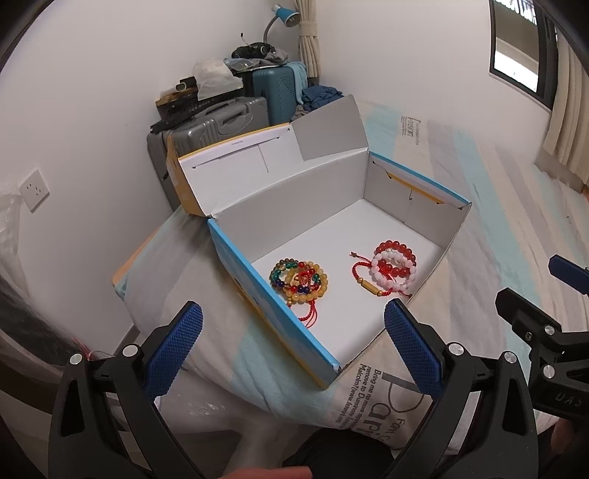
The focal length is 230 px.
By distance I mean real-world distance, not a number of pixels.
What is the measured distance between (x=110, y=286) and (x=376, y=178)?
0.96 meters

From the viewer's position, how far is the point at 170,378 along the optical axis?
0.07 metres

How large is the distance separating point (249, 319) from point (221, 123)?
629 millimetres

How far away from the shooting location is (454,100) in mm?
801

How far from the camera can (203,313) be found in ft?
1.02

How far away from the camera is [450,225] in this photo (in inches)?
13.40

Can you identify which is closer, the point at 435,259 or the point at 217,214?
the point at 217,214

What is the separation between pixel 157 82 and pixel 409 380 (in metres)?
1.07

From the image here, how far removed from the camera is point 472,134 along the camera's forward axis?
0.85 metres

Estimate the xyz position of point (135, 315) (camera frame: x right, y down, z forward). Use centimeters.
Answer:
(-30.3, 14.0, 34.3)

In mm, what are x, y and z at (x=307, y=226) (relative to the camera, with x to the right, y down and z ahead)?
(27, -29, 419)

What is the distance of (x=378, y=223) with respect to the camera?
432 mm

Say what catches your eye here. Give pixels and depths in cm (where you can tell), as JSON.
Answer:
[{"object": "open cardboard box", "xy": [279, 316]}, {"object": "grey suitcase", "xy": [213, 125], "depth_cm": 60.7}, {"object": "wall socket", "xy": [35, 189]}, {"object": "red cord", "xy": [354, 273]}, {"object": "red tassel", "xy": [311, 313], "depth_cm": 30.4}, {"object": "teal suitcase", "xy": [279, 92], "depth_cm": 82.9}]

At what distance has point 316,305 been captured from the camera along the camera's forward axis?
31.3 centimetres

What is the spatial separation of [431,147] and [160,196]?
1140 millimetres

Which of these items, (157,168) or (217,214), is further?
(157,168)

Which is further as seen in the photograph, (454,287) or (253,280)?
(454,287)

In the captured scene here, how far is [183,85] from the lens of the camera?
57.0 cm
